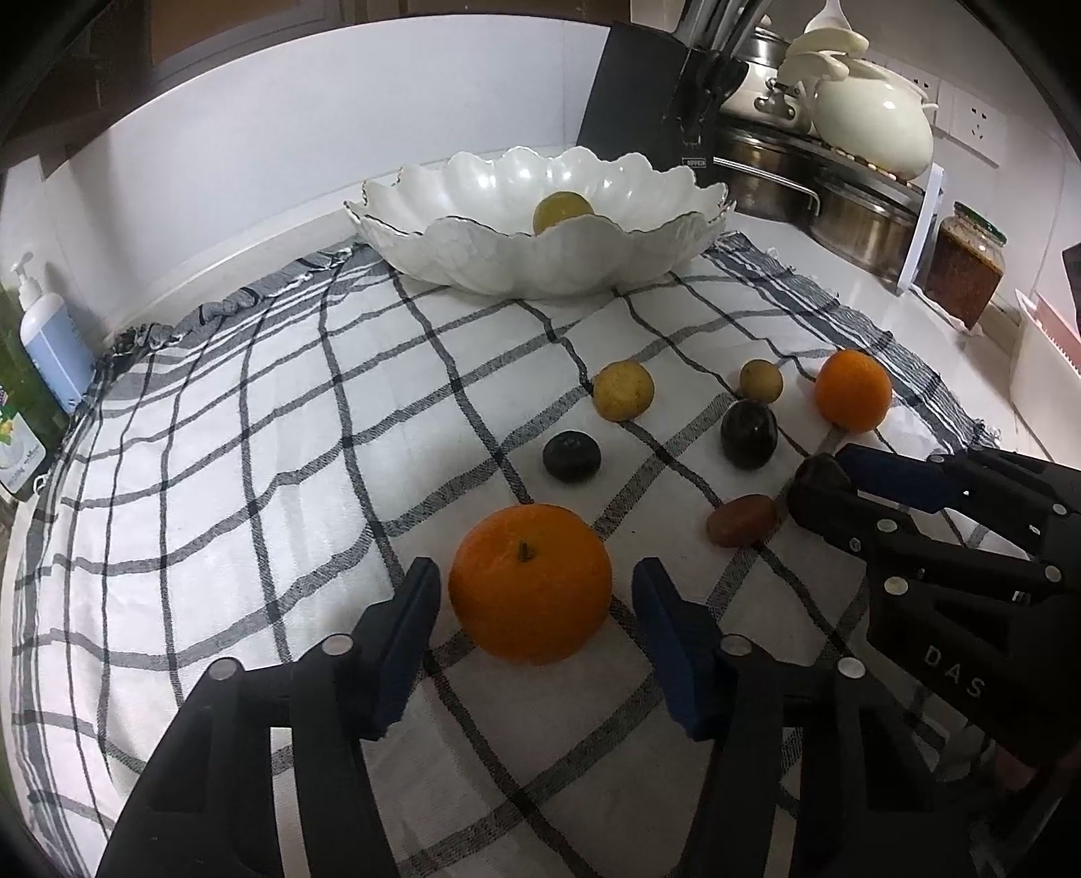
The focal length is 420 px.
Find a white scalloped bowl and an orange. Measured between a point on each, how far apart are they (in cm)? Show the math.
White scalloped bowl: at (456, 223), depth ≈ 16.8 cm
Orange: at (531, 574), depth ≈ 9.9 cm
Offset across the image ≈ 14.2 cm
Depth offset = 16.8 - 9.9 = 6.9 cm
Distance = √(offset across the image² + depth offset²) = √(14.2² + 6.9²) = 15.8 cm
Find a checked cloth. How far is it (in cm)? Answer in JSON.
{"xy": [257, 467], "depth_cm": 16.8}
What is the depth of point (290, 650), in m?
0.114
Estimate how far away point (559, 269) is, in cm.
19.9
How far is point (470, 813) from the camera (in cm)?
8.4
